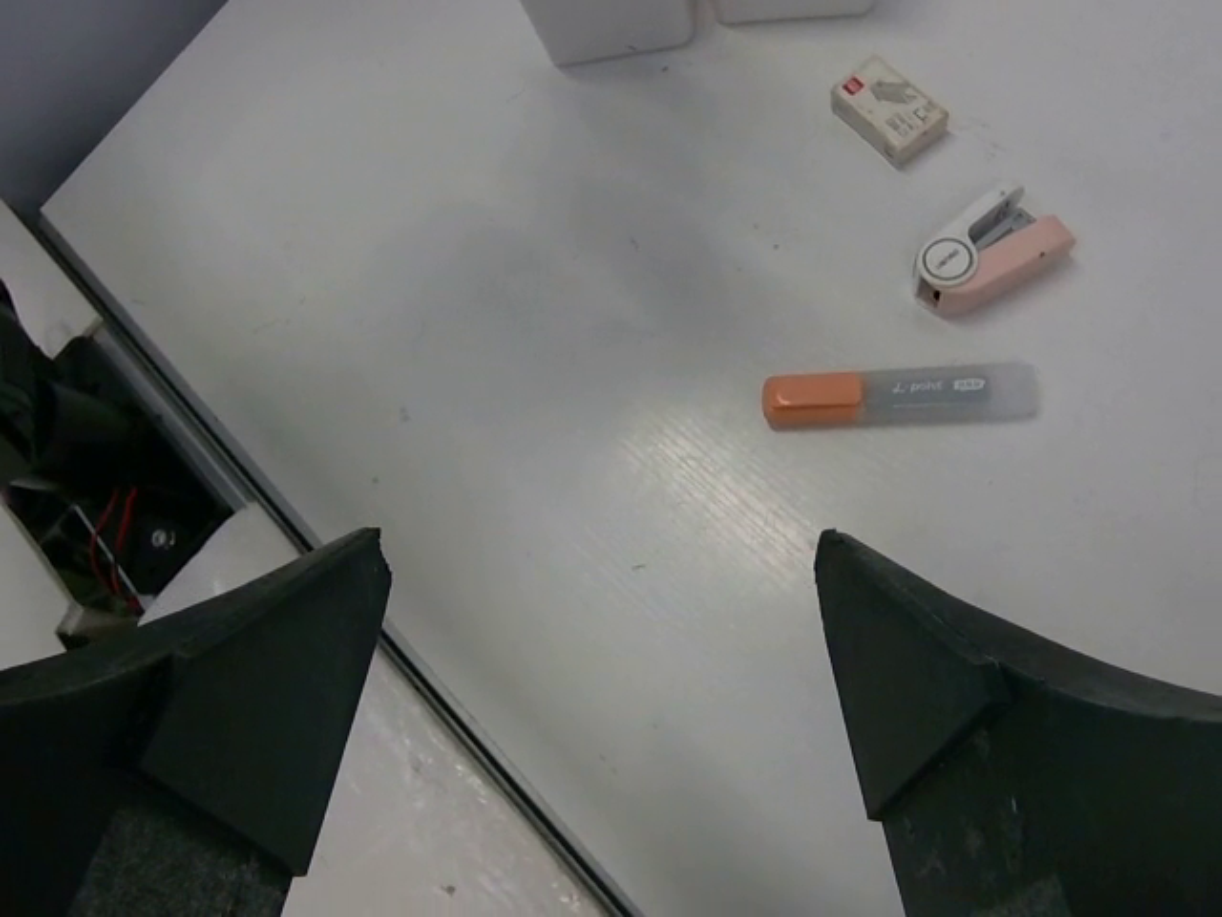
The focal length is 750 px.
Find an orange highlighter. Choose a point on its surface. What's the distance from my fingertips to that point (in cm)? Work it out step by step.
Where the fingertips would meet: at (598, 549), depth ~ 14.9 cm
Orange highlighter: at (995, 390), depth ~ 32.8 cm
Ahead = object depth - fingertip depth = 32.8 - 14.9 = 17.9 cm
Right of the fingertips ~ 16.8 cm
Down from the fingertips ~ -4.6 cm
Straight-line distance = sqrt(ahead**2 + right**2 + down**2) = sqrt(17.9**2 + 16.8**2 + (-4.6)**2) = 25.0 cm
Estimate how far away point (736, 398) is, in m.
0.37
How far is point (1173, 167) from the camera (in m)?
0.34
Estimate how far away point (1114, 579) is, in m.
0.30
